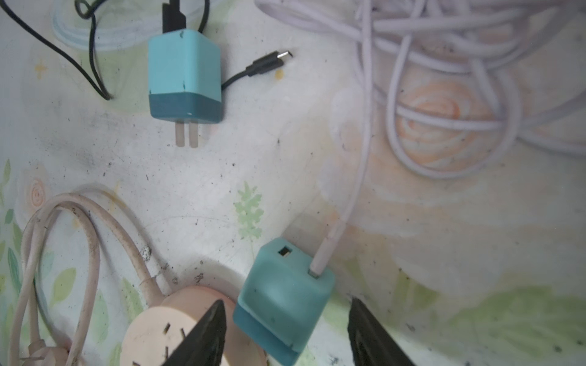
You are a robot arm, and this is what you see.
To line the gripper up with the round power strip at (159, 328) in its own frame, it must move 3.9 centimeters down.
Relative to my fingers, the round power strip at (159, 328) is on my left.
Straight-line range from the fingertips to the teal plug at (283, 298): 0.7 centimeters.
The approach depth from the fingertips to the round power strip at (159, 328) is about 1.4 centimeters.
